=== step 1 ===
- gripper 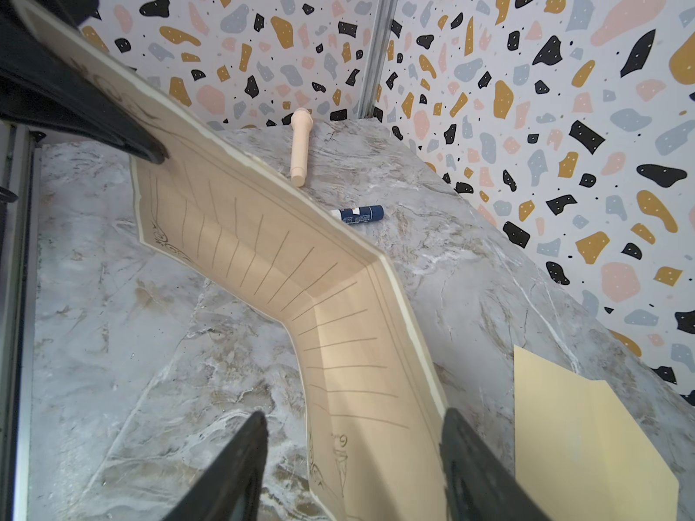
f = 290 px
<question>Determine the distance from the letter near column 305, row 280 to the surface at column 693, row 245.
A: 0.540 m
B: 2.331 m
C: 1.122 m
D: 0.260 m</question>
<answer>A: 0.540 m</answer>
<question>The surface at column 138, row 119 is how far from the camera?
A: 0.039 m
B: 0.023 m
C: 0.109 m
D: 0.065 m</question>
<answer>C: 0.109 m</answer>
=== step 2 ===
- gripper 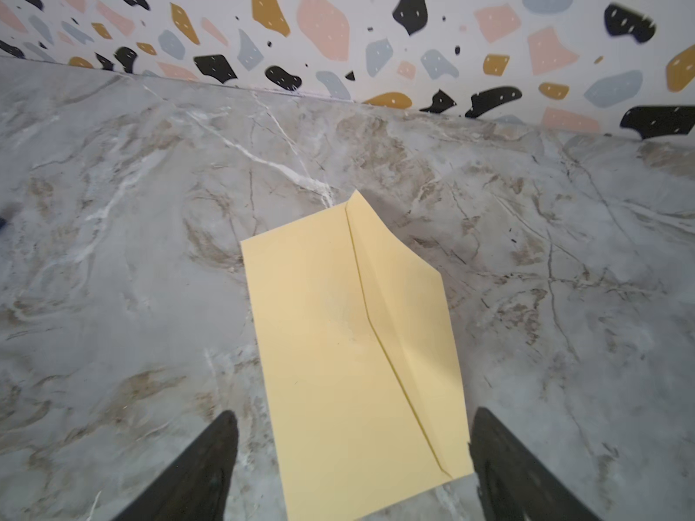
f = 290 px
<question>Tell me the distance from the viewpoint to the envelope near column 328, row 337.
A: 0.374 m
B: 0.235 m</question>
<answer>B: 0.235 m</answer>
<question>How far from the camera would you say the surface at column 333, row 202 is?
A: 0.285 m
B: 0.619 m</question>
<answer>A: 0.285 m</answer>
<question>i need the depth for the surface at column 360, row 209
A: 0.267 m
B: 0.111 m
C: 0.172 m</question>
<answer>A: 0.267 m</answer>
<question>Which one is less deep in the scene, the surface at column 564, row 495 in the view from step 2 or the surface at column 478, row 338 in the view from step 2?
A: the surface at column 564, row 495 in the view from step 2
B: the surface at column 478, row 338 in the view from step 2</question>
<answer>A: the surface at column 564, row 495 in the view from step 2</answer>
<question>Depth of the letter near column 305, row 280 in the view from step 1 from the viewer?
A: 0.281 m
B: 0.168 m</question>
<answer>B: 0.168 m</answer>
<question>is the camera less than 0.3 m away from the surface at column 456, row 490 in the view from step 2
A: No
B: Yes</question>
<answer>B: Yes</answer>
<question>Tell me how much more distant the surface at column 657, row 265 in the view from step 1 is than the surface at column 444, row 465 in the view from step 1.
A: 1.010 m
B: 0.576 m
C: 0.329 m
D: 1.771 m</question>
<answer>C: 0.329 m</answer>
